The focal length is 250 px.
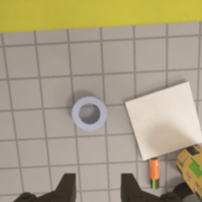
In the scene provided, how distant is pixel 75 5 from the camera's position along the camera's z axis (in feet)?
1.195

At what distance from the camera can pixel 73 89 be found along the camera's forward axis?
381 mm

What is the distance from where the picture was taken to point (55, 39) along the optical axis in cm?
37.0

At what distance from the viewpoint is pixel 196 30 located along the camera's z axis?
1.210 feet

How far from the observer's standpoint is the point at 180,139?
1.262 feet

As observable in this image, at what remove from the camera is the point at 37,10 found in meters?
0.365

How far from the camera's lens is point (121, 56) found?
1.227 feet

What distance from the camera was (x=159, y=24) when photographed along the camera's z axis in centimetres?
36.7

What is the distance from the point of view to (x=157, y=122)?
0.380 meters
